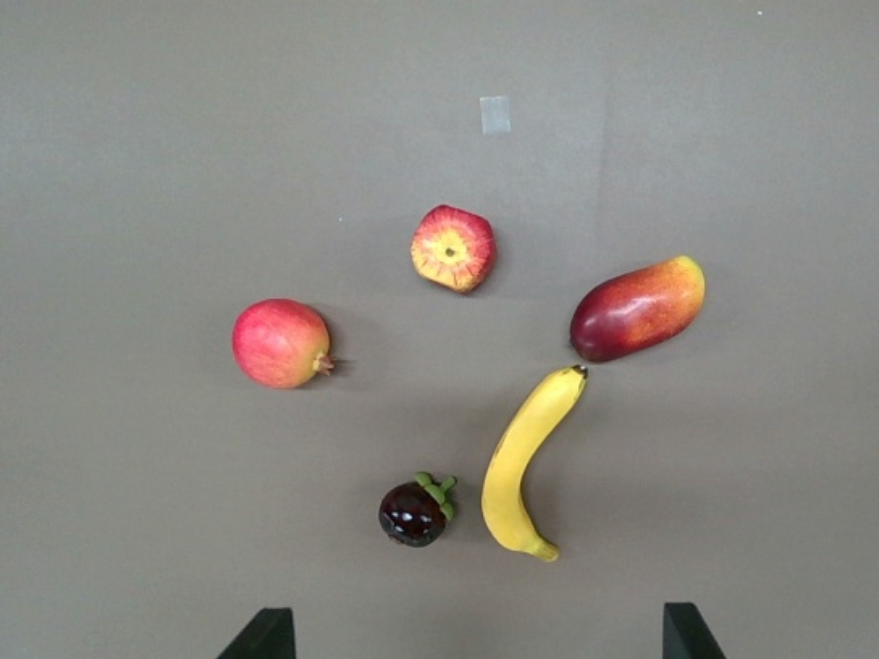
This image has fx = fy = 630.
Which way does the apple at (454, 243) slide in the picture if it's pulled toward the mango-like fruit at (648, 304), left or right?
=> Right
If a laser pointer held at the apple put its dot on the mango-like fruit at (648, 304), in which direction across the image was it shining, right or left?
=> Right
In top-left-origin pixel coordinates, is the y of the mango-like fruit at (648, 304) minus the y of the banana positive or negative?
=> Negative
